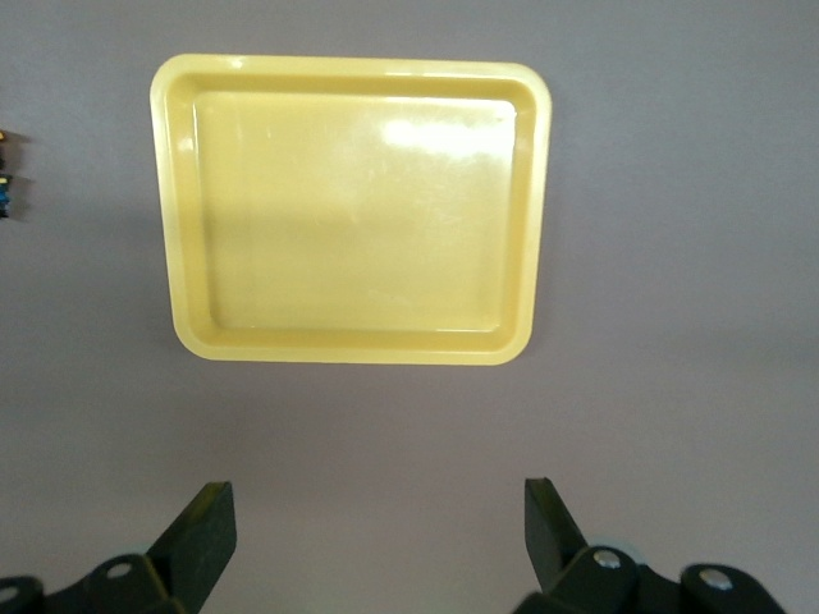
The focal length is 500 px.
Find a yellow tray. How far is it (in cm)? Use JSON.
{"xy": [353, 201], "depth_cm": 45.5}
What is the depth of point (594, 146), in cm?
44.4
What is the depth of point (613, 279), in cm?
47.6
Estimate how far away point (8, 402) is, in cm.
50.5
